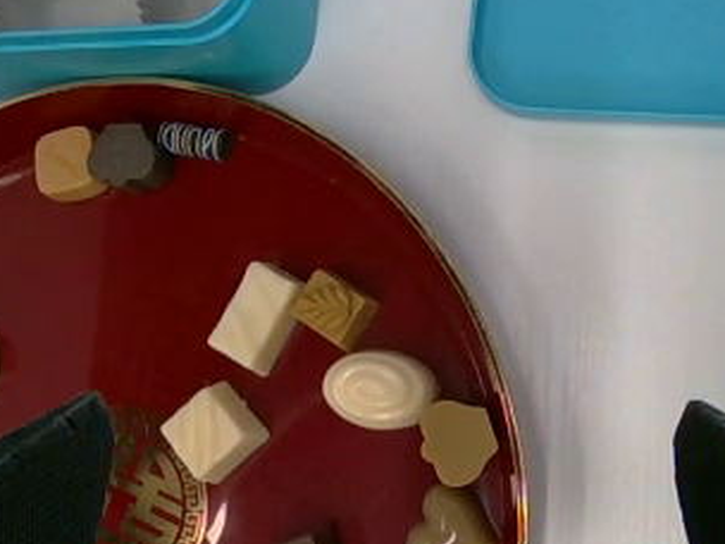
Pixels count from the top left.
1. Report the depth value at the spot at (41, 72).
About 34.4 cm from the camera.
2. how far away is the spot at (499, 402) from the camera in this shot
The depth is 28.4 cm.
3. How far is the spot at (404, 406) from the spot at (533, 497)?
About 5.2 cm.
